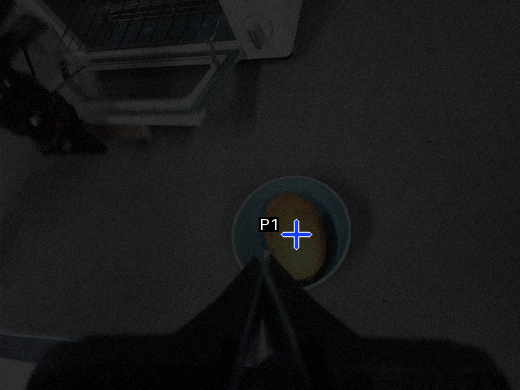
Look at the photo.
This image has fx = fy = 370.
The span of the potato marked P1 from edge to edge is 0.06 metres.
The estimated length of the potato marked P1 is 0.09 metres.
